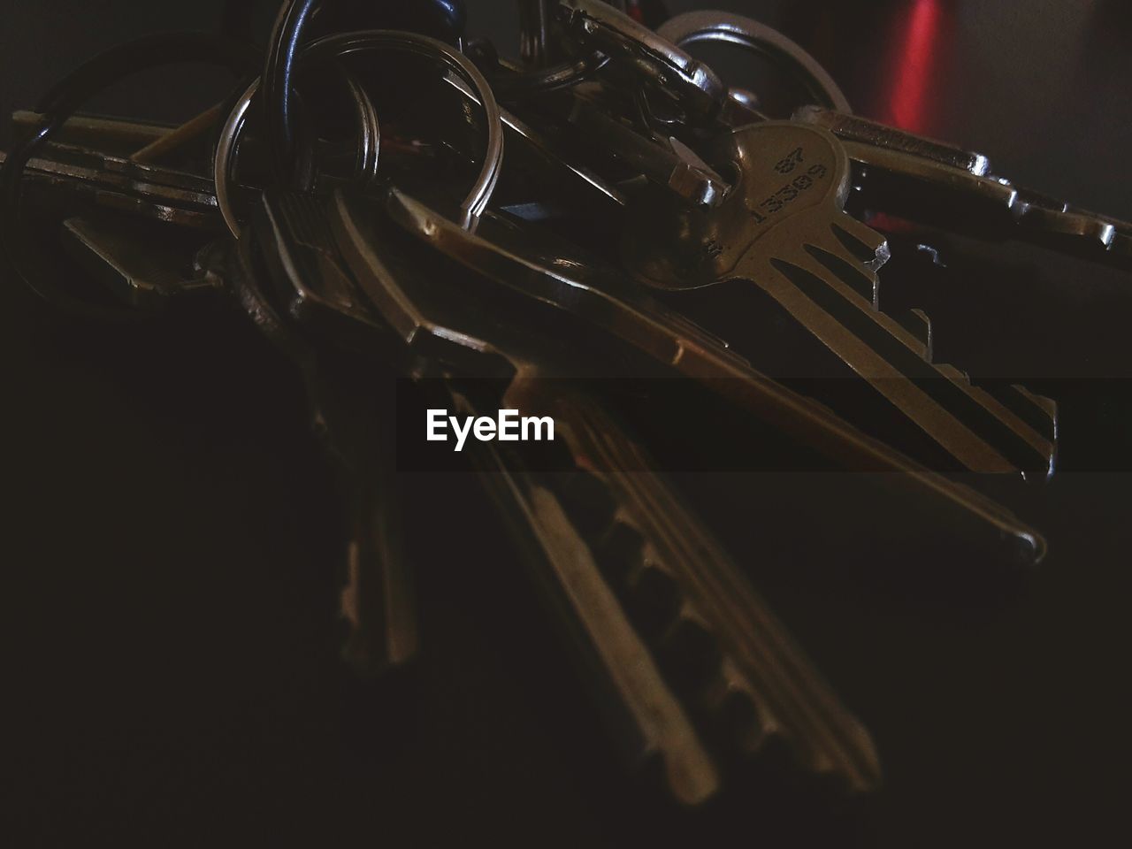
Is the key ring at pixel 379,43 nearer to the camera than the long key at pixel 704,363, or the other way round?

The long key, I think.

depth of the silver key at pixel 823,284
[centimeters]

Depth: 13.5 centimeters.

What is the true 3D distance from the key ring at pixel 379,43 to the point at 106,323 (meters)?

Roughly 0.037 meters.

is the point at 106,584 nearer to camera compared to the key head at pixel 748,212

yep

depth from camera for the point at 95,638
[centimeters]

11.4 centimeters, roughly.

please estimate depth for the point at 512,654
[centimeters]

It's about 11.2 centimeters away.

